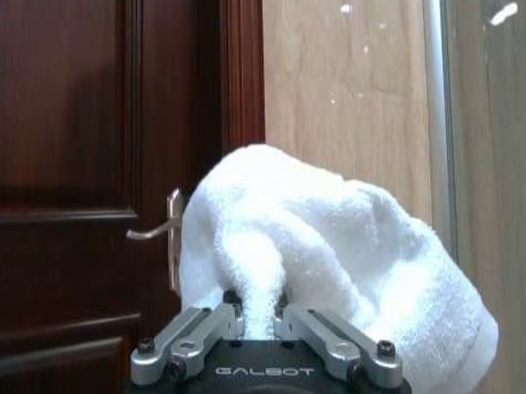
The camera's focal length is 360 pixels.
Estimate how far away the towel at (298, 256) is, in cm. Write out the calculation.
Physical size ≈ 19.1 cm
Opposite edges: (186, 210), (496, 339)
Size in the image = √((496 − 186)² + (339 − 210)²) = 336 px
Distance = focal length × physical size / size in the image = 360 × 19.1 / 336 = 20.5 cm
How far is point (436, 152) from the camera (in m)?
0.85
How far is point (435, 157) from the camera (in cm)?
84.8
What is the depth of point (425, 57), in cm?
86.3
